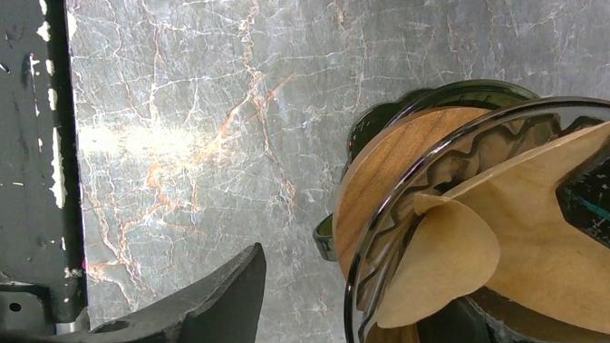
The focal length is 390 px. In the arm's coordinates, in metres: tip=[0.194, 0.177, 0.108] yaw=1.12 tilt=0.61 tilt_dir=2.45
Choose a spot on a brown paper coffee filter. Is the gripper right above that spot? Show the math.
Brown paper coffee filter: at (439, 276)
Where the gripper would land: (310, 186)
Error right in the image ~ 0.023 m
Error up in the image ~ 0.010 m, after correcting for the viewing angle (in raw pixels, the point is below the landing spot)
Image right, in the arm's axes = (cos(yaw), sin(yaw)) = (cos(1.12), sin(1.12)) = (0.436, 0.900)
Image up, in the arm's axes = (-sin(yaw), cos(yaw)) = (-0.900, 0.436)
Move = error right * image right + error up * image up = 0.023 * (0.436, 0.900) + 0.010 * (-0.900, 0.436) = (0.001, 0.025) m
New position = tip + move = (0.194, 0.177) + (0.001, 0.025) = (0.195, 0.202) m
Distance to move = sqrt(0.001**2 + 0.025**2) = 0.025 m
Lined up (within 0.02 m)? 0.025 >= 0.02, so no
